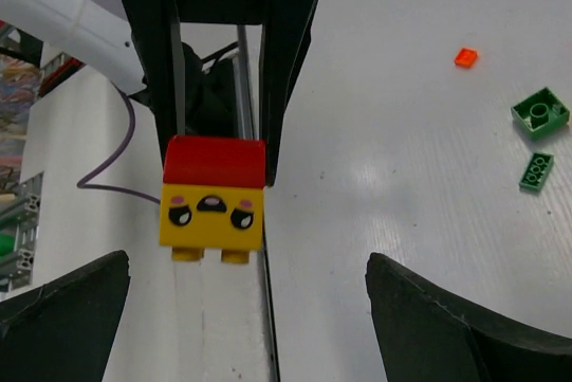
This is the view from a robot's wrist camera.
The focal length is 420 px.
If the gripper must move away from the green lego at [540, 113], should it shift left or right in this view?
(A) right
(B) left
(B) left
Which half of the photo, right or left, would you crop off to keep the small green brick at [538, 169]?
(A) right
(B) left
(B) left
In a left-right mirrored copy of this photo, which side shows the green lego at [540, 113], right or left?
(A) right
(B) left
(B) left
